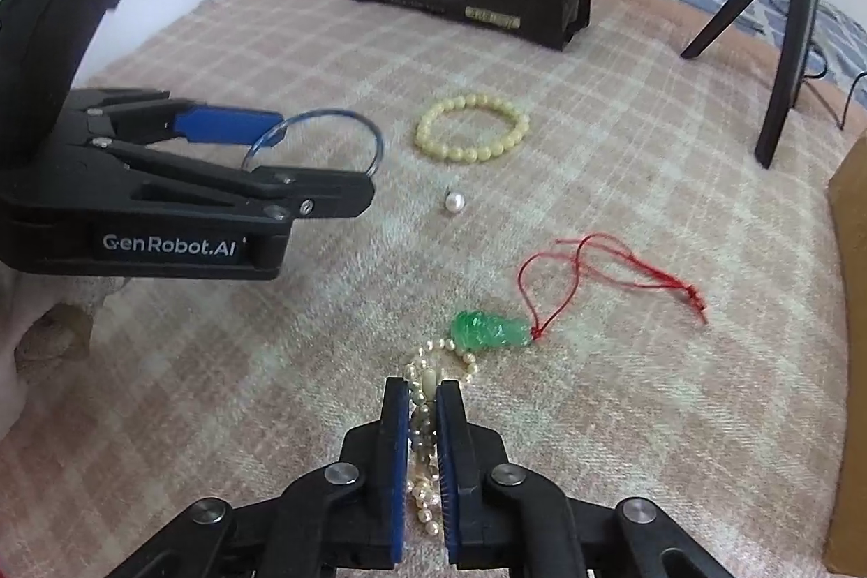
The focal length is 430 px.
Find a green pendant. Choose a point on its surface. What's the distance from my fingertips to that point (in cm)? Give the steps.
Where the fingertips would meet: at (417, 395), depth ≈ 12.9 cm
Green pendant: at (474, 329), depth ≈ 16.3 cm
Forward = object depth - fingertip depth = 16.3 - 12.9 = 3.4 cm
Right of the fingertips ≈ 2.2 cm
Down from the fingertips ≈ -1.6 cm
Total distance = √(forward² + right² + down²) = √(3.4² + 2.2² + (-1.6)²) = 4.4 cm
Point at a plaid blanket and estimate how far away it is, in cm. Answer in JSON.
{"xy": [226, 389], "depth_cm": 16.0}
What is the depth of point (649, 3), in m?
0.339
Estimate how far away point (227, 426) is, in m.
0.151
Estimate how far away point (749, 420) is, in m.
0.129
